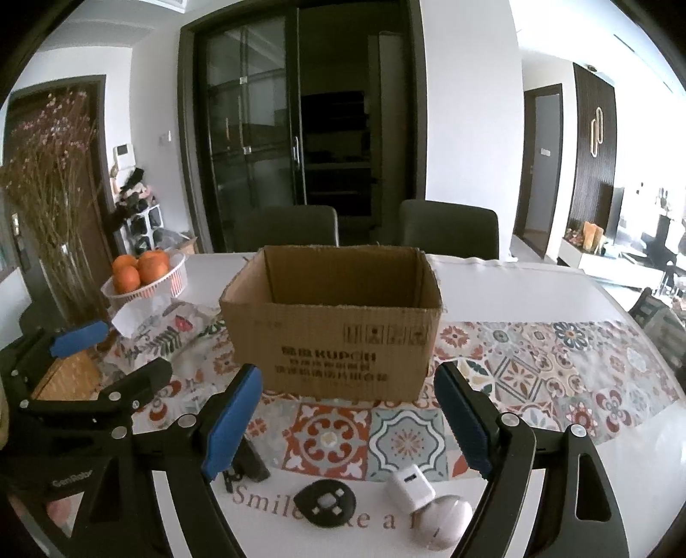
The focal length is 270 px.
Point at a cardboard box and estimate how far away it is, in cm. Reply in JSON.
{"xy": [327, 320], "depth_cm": 25.0}
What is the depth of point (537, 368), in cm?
33.5
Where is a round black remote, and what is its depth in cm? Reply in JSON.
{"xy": [327, 502], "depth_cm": 18.9}
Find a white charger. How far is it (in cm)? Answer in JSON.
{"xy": [408, 487], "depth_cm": 18.6}
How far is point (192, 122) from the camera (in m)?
1.277
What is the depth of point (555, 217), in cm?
212.0
